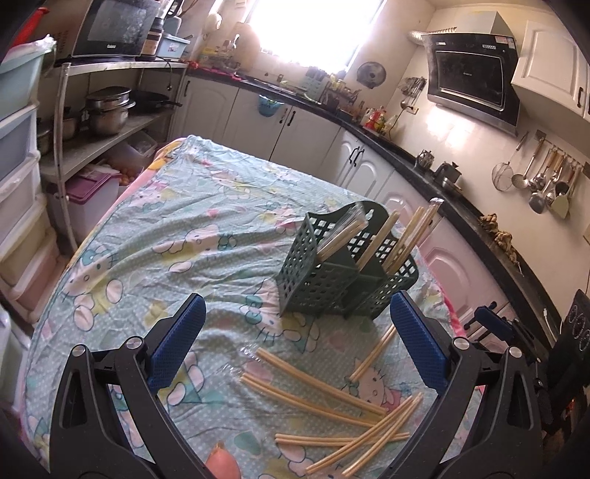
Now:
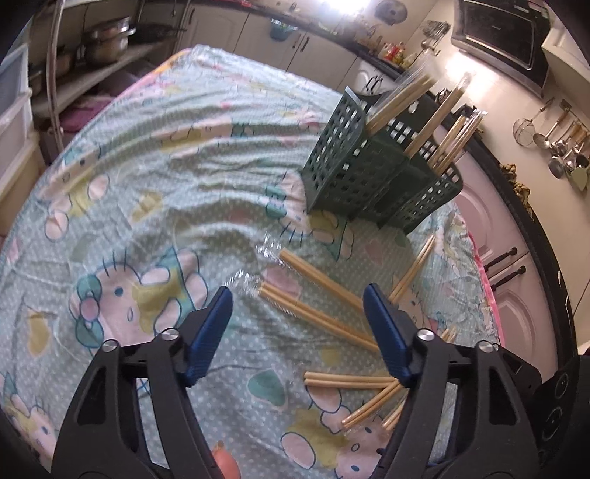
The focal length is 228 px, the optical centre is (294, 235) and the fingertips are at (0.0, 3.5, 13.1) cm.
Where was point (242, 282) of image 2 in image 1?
[228, 373]
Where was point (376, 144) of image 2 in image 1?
[328, 266]
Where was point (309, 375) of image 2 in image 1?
[279, 435]
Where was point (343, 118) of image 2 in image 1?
[303, 243]
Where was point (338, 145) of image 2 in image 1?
[300, 265]
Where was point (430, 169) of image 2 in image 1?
[385, 270]
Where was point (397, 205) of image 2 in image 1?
[358, 300]
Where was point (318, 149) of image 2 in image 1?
[287, 263]
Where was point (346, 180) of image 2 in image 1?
[308, 292]
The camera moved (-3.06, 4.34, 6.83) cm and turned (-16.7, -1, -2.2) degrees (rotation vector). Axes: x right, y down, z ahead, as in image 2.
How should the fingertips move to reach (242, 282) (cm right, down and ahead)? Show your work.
Match in image 1: (228, 373)
Lens distortion: too large to triangulate
Depth by eye ≈ 17.0 cm
Right of the camera ≈ -4.0 cm
Down from the camera ≈ 3.7 cm
From the fingertips = (right, down, depth) − fingertips = (-4.0, 3.7, 17.0) − (0.0, 3.5, 13.1) = (-4.0, 0.2, 3.9) cm
Between the fingers? no
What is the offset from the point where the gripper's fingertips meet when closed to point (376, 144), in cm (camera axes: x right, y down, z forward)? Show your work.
Match in image 1: (328, 266)
Lens distortion: too large to triangulate
Depth by eye ≈ 17.9 cm
Right of the camera ≈ 7.2 cm
Down from the camera ≈ -8.0 cm
From the fingertips = (right, down, depth) − fingertips = (7.2, -8.0, 17.9) − (0.0, 3.5, 13.1) = (7.2, -11.5, 4.8) cm
Between the fingers? no
